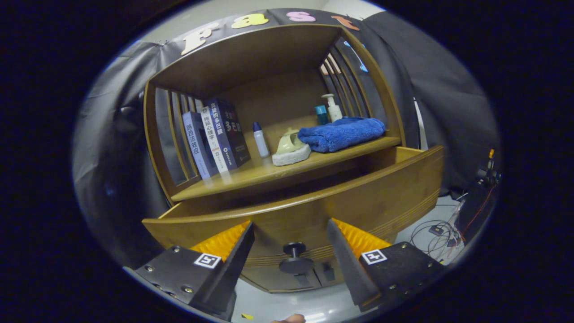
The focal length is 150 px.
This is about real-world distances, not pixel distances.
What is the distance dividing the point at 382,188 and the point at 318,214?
83 mm

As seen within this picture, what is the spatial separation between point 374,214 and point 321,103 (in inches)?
21.14

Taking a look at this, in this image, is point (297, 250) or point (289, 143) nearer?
point (297, 250)

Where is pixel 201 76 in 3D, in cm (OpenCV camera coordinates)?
(-29.4, -34.3, 32.6)

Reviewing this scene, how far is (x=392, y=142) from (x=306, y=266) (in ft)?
0.932

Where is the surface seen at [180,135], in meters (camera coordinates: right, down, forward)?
(-0.343, -0.114, 0.354)

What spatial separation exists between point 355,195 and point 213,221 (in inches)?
6.46

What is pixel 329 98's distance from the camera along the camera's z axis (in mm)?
454

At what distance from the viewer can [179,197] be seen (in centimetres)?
25.6

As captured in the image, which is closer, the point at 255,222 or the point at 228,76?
the point at 255,222

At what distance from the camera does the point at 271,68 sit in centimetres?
43.8

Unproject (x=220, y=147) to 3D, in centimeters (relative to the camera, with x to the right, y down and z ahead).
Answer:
(-21.8, -6.9, 41.8)

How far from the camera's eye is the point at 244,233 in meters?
0.115

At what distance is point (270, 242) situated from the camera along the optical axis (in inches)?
5.85

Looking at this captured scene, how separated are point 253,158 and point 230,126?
172 mm

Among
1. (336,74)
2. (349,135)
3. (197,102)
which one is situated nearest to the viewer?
(349,135)

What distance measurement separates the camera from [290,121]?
55.8 centimetres

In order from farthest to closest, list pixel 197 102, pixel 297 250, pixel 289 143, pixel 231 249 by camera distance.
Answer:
1. pixel 197 102
2. pixel 289 143
3. pixel 297 250
4. pixel 231 249

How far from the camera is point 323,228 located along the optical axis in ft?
0.487

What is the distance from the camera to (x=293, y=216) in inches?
5.69

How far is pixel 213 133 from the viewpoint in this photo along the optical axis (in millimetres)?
407

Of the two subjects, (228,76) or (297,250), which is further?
(228,76)

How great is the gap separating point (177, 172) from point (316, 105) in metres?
0.712
